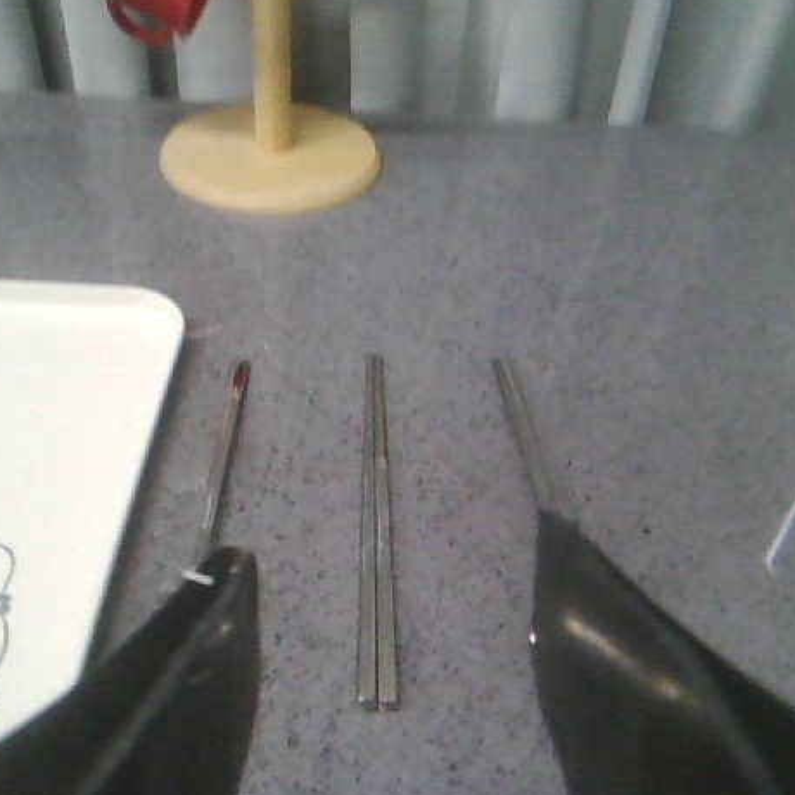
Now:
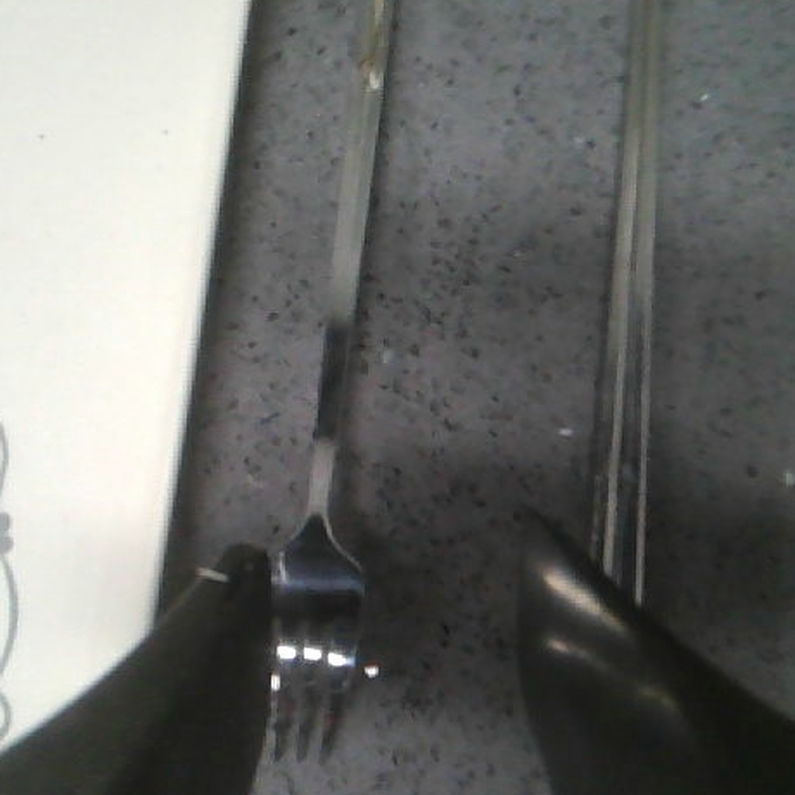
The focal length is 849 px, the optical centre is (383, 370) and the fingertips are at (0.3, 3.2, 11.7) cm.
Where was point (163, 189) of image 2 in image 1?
[120, 445]
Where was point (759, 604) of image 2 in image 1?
[466, 606]
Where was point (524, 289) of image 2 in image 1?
[318, 475]
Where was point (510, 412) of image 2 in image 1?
[313, 528]
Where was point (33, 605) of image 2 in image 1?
[18, 638]
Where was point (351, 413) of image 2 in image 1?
[220, 535]
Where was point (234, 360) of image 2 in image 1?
[153, 516]
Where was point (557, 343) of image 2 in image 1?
[338, 496]
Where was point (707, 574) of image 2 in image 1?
[433, 594]
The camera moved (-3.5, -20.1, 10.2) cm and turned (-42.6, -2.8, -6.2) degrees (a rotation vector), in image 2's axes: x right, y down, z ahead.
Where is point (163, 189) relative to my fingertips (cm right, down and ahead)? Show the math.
Same point in image 1: (120, 445)
Lens distortion: small
Corrected for the turn = (120, 445) rotated by (42.6, 2.8, 6.2) degrees = (136, -316)
Shift in y = -316 - 189 = -505 px
Pixels from centre = -316 - 370 = -686 px
Depth = (focal length * move down - pixels from centre * move ahead) / shift = (849 * (-20.1) - (-686) * 10.2) / (-505) = (-17064.9 - (-6997.2)) / (-505) = -10067.7 / (-505) = 19.9 cm
Right of the camera = (x - centre x) * depth / focal length = (163 - 383) * 19.9 / 849 = -5.2 cm
Down from the camera = (y - centre y) * depth / focal length = (189 - 370) * 19.9 / 849 = -4.2 cm
From the fingertips = (right, down, depth) - fingertips = (-5.2, -4.2, 19.9) - (0.3, 3.2, 11.7) = (-5.5, -7.4, 8.2) cm
If I closed now, would that point be between the fingertips? no
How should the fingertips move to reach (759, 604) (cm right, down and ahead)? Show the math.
Same point in image 1: (466, 606)
Lens distortion: small
Corrected for the turn = (466, 606) rotated by (42.6, 2.8, 6.2) degrees = (528, -51)
Shift in y = -51 - 604 = -655 px
Pixels from centre = -51 - 370 = -421 px
Depth = (focal length * move down - pixels from centre * move ahead) / shift = (849 * (-20.1) - (-421) * 10.2) / (-655) = (-17064.9 - (-4294.2)) / (-655) = -12770.7 / (-655) = 19.5 cm
Right of the camera ≈ 8.5 cm
Down from the camera ≈ 5.3 cm
From the fingertips = (right, down, depth) - fingertips = (8.5, 5.3, 19.5) - (0.3, 3.2, 11.7) = (8.2, 2.1, 7.8) cm
If I closed now, would that point be between the fingertips? no
